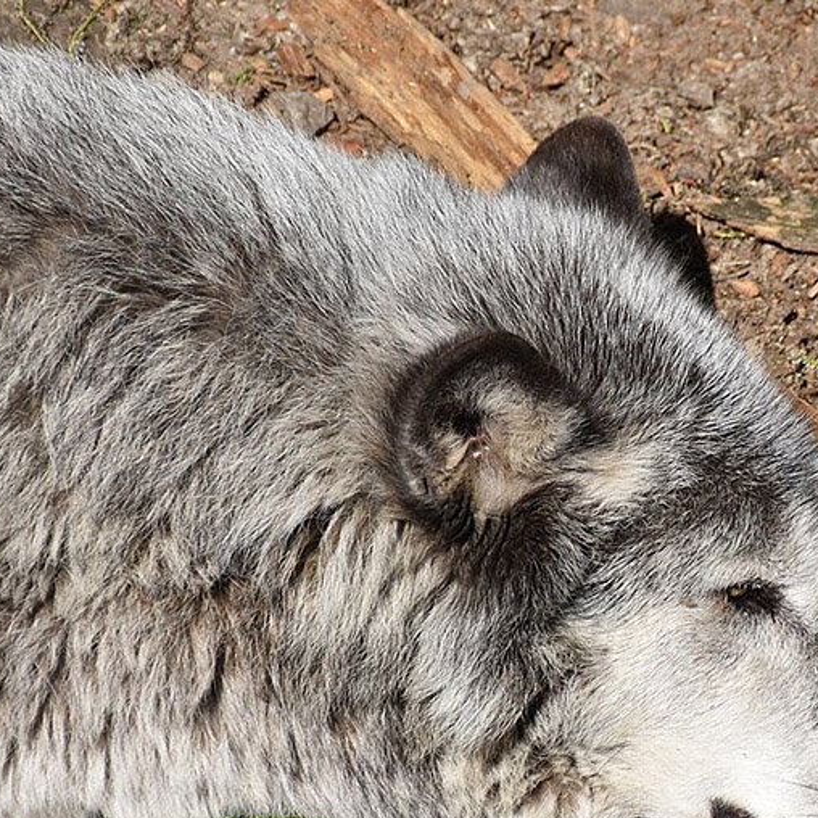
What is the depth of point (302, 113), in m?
6.156
